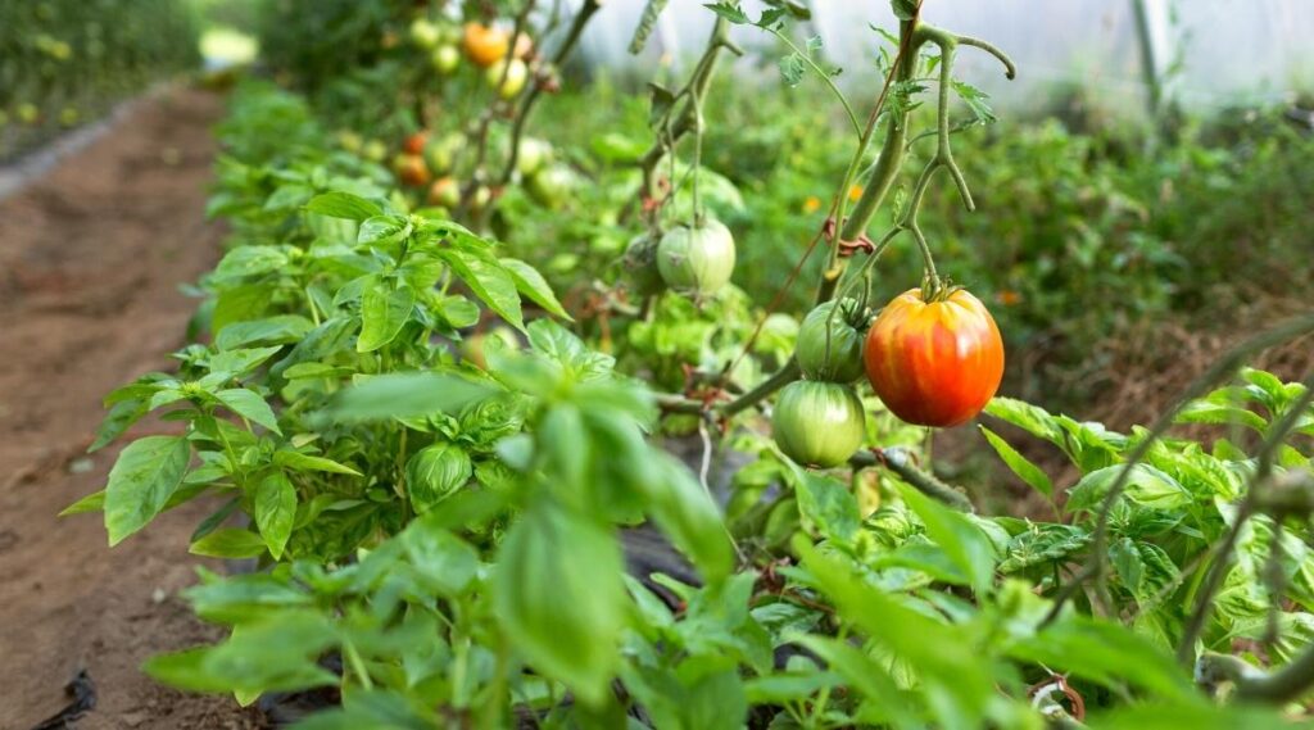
camera to the green leaf at (570, 606) longer than camera to the green unripe tomato at (819, 424)? no
The ripe red tomato at (934, 357) further away than the spot at pixel (560, 558)? yes
In this picture, how far from the camera is the tomato cluster at (895, 363)? Tell me briefly. Close to 82.1 cm.
